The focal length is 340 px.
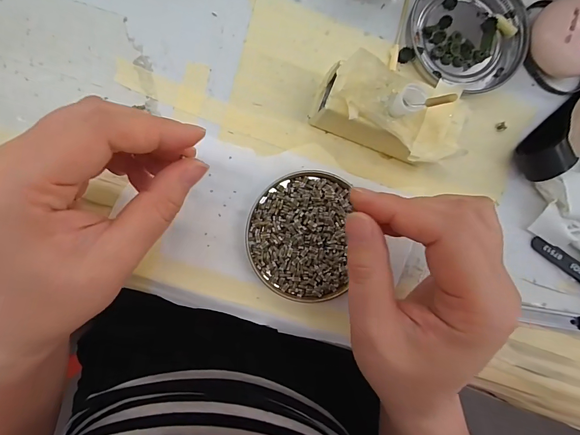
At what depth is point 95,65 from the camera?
19.9cm

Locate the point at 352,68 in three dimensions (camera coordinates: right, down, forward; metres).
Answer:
(0.031, -0.079, 0.188)

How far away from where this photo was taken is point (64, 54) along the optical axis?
0.196 meters

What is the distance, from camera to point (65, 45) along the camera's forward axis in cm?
19.6

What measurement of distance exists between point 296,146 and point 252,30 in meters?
0.079

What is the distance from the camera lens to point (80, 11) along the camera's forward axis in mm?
198

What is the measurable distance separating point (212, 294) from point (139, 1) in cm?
18.9

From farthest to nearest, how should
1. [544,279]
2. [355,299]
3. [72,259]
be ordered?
[544,279] → [355,299] → [72,259]

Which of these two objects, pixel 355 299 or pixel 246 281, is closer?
pixel 355 299

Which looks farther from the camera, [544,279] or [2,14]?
[544,279]

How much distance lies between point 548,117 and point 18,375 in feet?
1.167

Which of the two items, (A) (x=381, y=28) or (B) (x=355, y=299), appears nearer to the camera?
(B) (x=355, y=299)

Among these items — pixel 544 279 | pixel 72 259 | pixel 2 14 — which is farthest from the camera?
pixel 544 279

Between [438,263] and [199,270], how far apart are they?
13.2 cm

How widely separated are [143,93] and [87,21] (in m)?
0.055

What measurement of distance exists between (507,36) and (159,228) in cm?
26.0

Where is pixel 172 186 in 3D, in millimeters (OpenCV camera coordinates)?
(-53, -14, 148)

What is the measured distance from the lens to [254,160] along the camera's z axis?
0.217 meters

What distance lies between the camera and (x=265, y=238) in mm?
211

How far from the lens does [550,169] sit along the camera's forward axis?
0.235 meters

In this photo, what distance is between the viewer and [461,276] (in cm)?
14.8

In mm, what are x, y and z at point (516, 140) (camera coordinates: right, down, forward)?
(150, -51, 252)

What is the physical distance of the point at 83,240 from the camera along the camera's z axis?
0.440ft
